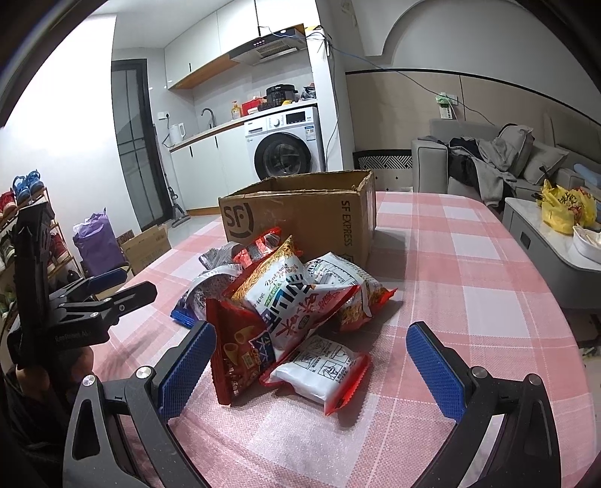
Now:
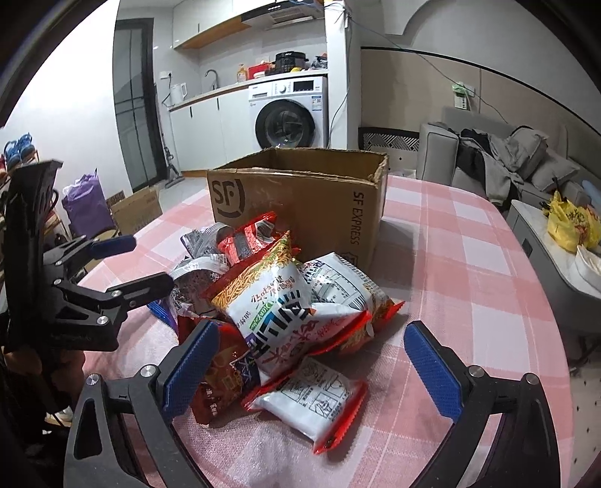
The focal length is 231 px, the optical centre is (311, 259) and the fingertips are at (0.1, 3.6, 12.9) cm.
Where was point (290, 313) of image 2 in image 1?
[295, 288]
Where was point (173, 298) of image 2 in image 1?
[198, 299]
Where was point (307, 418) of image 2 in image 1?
[317, 382]
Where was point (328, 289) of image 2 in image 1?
[327, 278]
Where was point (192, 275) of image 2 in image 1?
[213, 280]
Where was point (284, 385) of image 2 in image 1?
[296, 357]
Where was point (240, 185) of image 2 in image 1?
[249, 208]
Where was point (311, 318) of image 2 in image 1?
[312, 291]
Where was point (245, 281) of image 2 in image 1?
[259, 273]
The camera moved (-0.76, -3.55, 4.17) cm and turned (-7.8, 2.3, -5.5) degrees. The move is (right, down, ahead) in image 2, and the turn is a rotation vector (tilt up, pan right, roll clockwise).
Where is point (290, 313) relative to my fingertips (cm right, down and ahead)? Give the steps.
Same point in image 1: (295, 288)
Lens distortion: small
Without the rotation = (295, 288) rotated by (7.8, -2.3, 5.5) degrees = (285, 254)
Shift in y = 254 - 313 = -59 px
Pixels from centre = 254 - 259 = -5 px
Depth = (focal length × move down - pixels from centre × move ahead) / shift = (231 × (-3.55) - (-5) × 4.17) / (-59) = (-820.05 - (-20.85)) / (-59) = -799.2 / (-59) = 13.5 cm
Right of the camera = (x - centre x) × depth / focal length = (290 - 311) × 13.5 / 231 = -1.2 cm
Down from the camera = (y - centre y) × depth / focal length = (313 - 259) × 13.5 / 231 = 3.2 cm
Offset = (right, down, depth) - fingertips = (-1.2, 3.2, 13.5) - (0.1, 3.6, 12.9) = (-1.3, -0.4, 0.6) cm
Between the fingers? maybe
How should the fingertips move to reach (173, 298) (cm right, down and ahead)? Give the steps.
Same point in image 1: (198, 299)
Lens distortion: noticeable, but triangulation still works here
Without the rotation = (198, 299) rotated by (7.8, -2.3, 5.5) degrees = (186, 256)
Shift in y = 256 - 298 = -42 px
Pixels from centre = 256 - 259 = -3 px
Depth = (focal length × move down - pixels from centre × move ahead) / shift = (231 × (-3.55) - (-3) × 4.17) / (-42) = (-820.05 - (-12.51)) / (-42) = -807.54 / (-42) = 19.2 cm
Right of the camera ≈ -13.3 cm
Down from the camera ≈ 3.7 cm
Offset = (right, down, depth) - fingertips = (-13.3, 3.7, 19.2) - (0.1, 3.6, 12.9) = (-13.4, 0.1, 6.3) cm
Between the fingers? no
